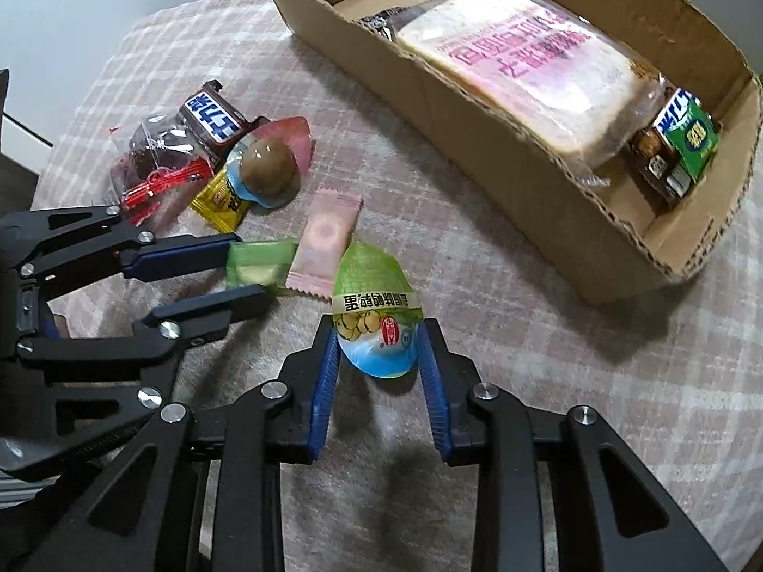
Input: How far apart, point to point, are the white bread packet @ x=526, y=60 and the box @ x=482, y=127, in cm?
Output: About 4.7 cm.
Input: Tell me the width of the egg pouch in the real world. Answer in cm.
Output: About 3.4 cm.
